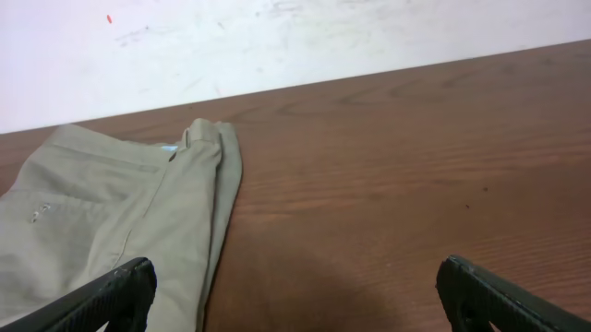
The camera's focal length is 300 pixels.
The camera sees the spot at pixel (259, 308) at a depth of 24.9 centimeters.
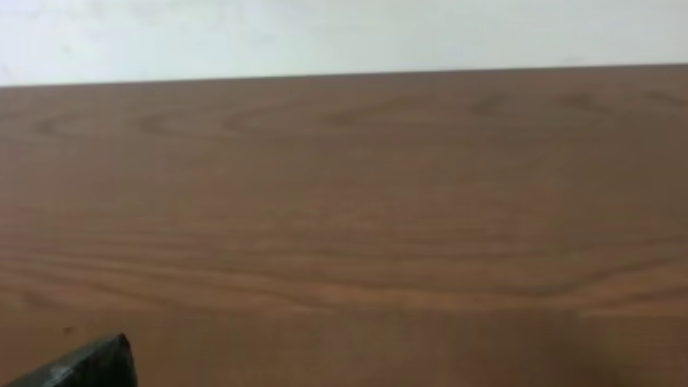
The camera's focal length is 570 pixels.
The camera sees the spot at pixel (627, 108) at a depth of 48.5 centimeters.
